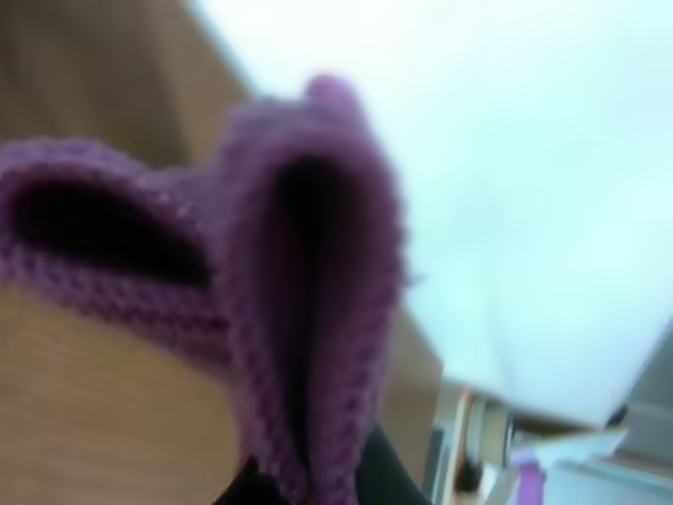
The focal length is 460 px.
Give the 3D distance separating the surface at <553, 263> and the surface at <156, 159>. 470 millimeters.
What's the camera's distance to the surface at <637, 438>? 1777 millimeters.
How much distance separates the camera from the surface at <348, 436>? 66 millimeters.
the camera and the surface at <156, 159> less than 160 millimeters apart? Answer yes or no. No.
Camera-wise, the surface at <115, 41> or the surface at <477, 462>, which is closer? The surface at <115, 41>.
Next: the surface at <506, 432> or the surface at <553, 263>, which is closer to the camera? The surface at <553, 263>.
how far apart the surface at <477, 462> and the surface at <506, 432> 120 millimeters.
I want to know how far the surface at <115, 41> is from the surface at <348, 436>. 265 millimeters.
